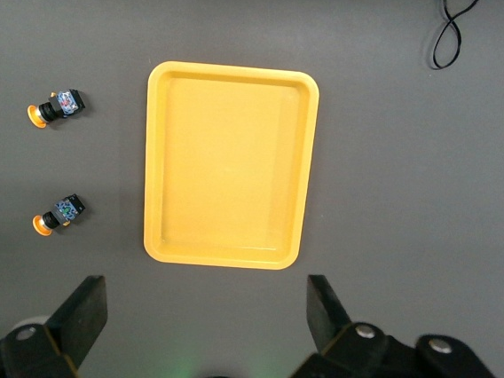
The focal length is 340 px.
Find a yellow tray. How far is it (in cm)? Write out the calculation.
Pixel: (229, 174)
Edge pixels: (218, 266), (235, 67)
Apparent size = √((235 - 218)² + (266 - 67)²) = 200 px
Physical size ≈ 33.1 cm
Distance = focal length · physical size / apparent size = 340 · 33.1 / 200 = 56.3 cm
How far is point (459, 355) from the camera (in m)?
0.091
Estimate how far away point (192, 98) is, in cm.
55.8
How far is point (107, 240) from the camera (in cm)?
61.6
